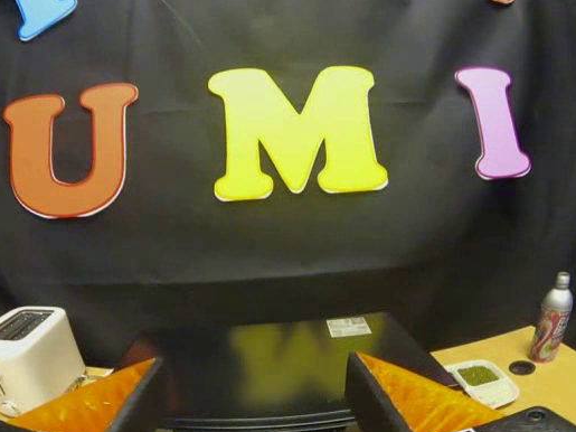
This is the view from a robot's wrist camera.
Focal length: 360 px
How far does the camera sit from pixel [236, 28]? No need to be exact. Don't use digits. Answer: Six hundred twenty-four millimetres
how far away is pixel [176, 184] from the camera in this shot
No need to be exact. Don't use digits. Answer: Six hundred one millimetres
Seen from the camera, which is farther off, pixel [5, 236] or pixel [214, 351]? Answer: Pixel [5, 236]
